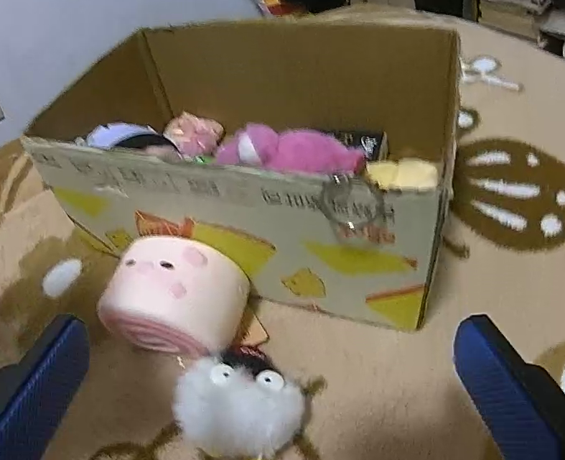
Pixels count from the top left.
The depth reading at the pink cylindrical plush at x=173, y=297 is 212mm.
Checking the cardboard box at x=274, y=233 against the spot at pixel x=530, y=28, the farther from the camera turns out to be the spot at pixel x=530, y=28.
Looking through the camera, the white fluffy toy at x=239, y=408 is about 187mm away.
